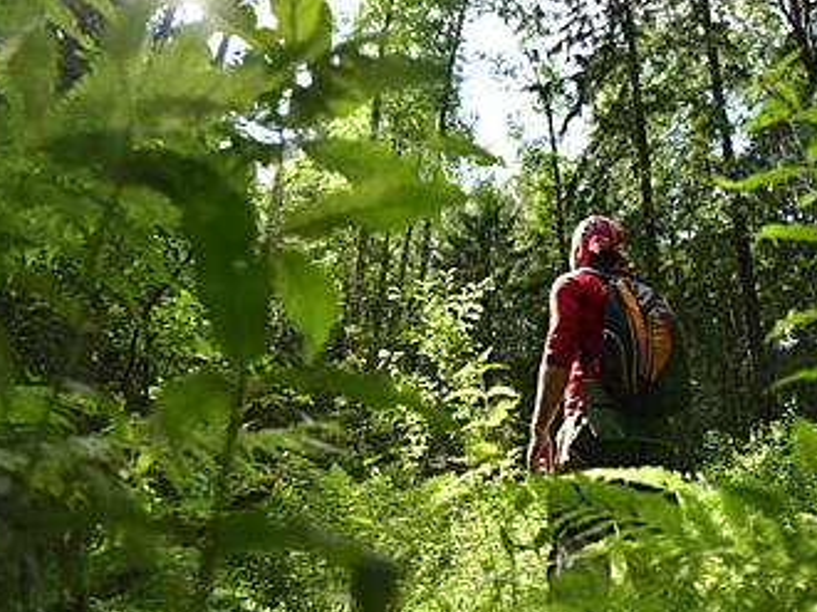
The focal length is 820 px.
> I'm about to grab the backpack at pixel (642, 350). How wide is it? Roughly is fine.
0.3 meters, roughly.
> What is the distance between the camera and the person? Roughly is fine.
3.2 meters.
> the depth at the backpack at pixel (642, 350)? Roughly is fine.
3.2 meters or so.
